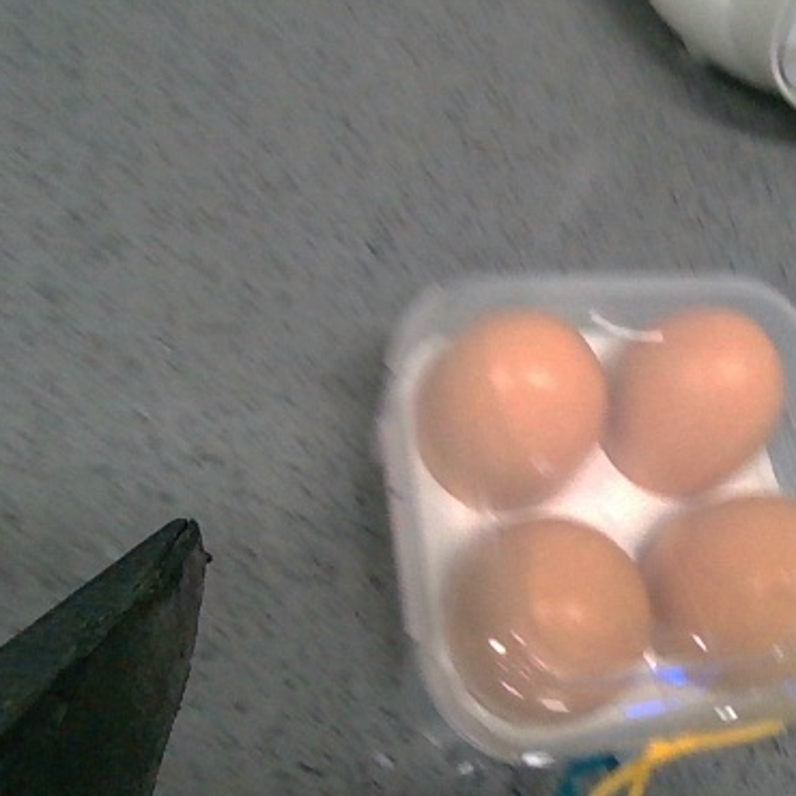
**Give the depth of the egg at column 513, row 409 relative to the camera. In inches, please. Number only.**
7

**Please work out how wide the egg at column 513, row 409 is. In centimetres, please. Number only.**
4

